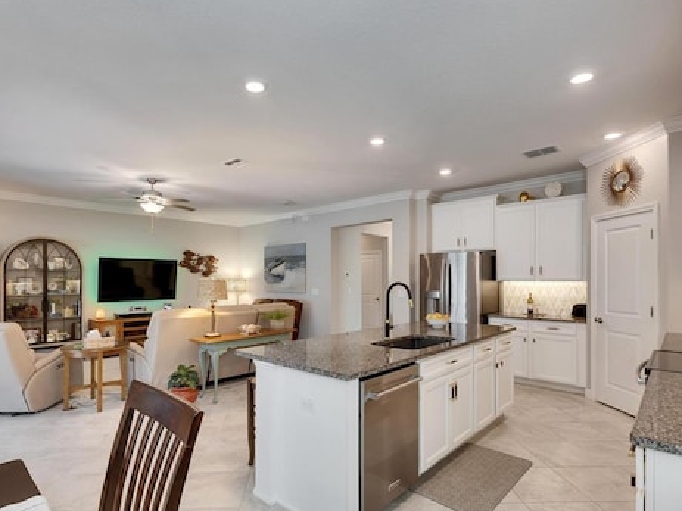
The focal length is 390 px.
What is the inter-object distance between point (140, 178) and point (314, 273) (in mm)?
3342

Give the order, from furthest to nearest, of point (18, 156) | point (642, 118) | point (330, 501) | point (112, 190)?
point (112, 190) → point (18, 156) → point (642, 118) → point (330, 501)

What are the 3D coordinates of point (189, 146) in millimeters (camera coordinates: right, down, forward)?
(-1500, -1063, 3827)

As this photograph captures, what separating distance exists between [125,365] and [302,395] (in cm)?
300

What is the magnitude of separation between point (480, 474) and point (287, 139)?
10.3 ft

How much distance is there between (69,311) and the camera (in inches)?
247

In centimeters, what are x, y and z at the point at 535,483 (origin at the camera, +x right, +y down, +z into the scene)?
(127, 151, 261)

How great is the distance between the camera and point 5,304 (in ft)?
18.7

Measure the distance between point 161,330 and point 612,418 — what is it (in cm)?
459

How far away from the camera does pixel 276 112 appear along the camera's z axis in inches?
122

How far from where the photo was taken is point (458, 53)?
94.2 inches

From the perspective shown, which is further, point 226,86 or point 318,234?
point 318,234

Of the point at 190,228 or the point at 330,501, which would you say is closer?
the point at 330,501

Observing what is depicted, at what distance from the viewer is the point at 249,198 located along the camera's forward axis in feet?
20.5

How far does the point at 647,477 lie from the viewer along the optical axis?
1.18 metres

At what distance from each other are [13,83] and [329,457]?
3108 millimetres

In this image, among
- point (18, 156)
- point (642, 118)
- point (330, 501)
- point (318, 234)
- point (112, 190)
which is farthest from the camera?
point (318, 234)

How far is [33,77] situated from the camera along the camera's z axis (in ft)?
8.15

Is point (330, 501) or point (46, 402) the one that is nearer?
point (330, 501)

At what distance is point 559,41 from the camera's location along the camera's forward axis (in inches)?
90.3

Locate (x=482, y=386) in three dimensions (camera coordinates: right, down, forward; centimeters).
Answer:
(112, 105, 317)

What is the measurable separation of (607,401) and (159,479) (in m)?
4.56

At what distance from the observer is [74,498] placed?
227 cm
